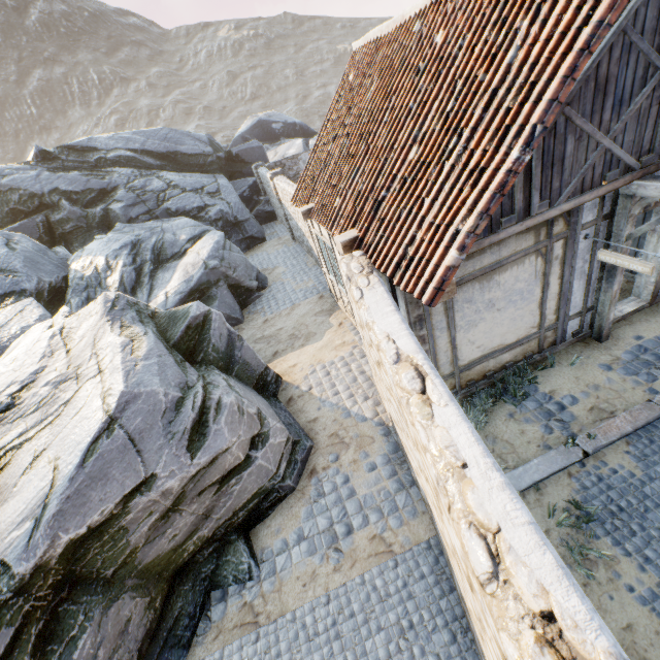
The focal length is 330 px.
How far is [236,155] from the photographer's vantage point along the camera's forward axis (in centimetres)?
2105

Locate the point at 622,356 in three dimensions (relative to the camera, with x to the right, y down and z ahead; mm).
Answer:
(5236, 471, 5910)

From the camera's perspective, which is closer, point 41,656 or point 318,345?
point 41,656

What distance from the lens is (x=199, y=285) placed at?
10.6m

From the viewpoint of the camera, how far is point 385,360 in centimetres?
339

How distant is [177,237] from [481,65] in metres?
11.9

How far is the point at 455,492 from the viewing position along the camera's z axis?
2088 millimetres

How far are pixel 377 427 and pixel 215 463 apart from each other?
3.06 metres

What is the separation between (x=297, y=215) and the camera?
12.8 m

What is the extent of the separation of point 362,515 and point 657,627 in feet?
10.8

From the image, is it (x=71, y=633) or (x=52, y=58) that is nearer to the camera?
(x=71, y=633)

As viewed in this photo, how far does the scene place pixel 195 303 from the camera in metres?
6.87

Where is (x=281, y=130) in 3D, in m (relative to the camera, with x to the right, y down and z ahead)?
(-4.10, -16.70, 27.62)

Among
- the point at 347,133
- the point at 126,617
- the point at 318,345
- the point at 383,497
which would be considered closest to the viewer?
the point at 126,617

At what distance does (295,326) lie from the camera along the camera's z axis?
10.0 metres

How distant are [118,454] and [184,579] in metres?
2.33

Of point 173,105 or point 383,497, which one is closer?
point 383,497

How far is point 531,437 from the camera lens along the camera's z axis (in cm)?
523

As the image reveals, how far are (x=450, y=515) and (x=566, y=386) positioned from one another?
4.99 m

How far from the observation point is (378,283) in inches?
176

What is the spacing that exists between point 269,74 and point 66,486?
78204 millimetres

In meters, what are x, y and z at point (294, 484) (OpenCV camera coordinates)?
(-0.61, 2.66, 5.70)

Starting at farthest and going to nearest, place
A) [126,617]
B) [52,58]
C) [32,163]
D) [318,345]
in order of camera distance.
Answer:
[52,58] → [32,163] → [318,345] → [126,617]
